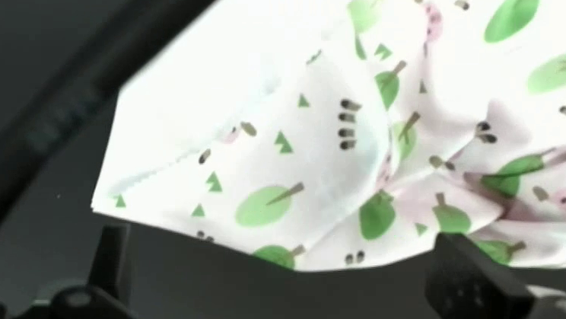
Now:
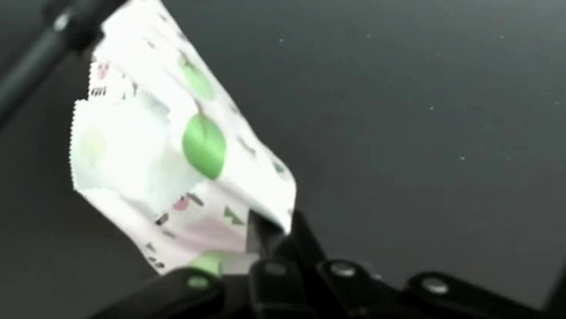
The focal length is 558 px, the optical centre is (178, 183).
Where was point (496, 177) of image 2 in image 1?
out of view
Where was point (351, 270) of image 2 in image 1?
on the gripper
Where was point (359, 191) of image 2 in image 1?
out of view
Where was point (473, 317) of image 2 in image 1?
on the gripper
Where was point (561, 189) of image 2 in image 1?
out of view
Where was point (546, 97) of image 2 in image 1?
out of view
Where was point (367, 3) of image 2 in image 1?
out of view
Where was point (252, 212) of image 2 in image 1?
moved
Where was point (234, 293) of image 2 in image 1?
on the gripper
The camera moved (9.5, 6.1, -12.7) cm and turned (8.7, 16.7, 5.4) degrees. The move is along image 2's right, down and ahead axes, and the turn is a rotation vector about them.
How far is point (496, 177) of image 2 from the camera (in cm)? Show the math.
In image 1: out of view, so can't triangulate
Estimated depth ≈ 46.3 cm
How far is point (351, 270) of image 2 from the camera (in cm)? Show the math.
In image 1: it moves with the camera, so can't triangulate
Estimated depth ≈ 12.8 cm
